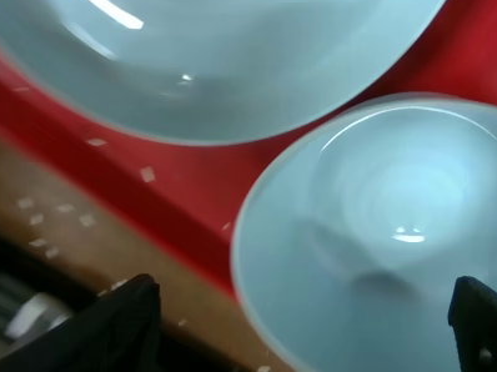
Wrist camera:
Q1. In standard image coordinates, is the x value of the light blue bowl at (433, 222) greater than half the image width?
A1. yes

Q2. Gust hitting the light blue bowl at (433, 222) on its centre-facing side: would it move right or left in the photo?
A2. right

